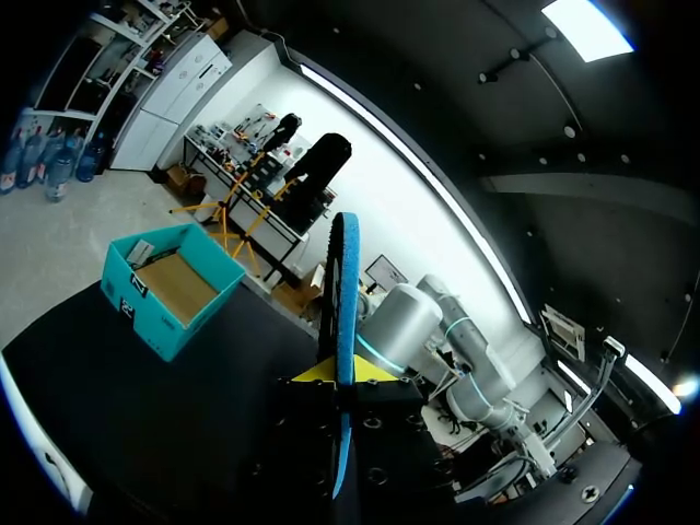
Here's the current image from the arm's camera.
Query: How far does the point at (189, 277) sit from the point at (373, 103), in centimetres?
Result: 295.3 cm
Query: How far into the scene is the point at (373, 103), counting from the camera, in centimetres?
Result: 245.8 cm
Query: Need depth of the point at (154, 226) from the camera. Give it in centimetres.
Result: 171.6 cm
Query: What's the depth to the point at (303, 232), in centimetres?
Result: 275.2 cm
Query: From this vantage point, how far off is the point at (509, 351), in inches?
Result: 161.3 in
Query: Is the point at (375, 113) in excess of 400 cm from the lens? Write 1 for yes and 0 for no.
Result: 0
